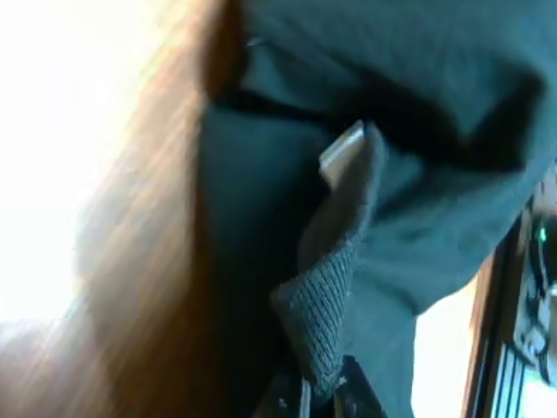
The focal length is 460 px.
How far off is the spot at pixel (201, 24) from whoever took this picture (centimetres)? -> It's 19.5 cm away.
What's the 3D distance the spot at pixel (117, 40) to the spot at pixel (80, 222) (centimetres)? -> 6.6 cm
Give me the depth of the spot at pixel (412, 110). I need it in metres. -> It's roughly 0.207 m from the lens.
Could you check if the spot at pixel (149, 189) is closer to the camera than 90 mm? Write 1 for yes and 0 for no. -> 0
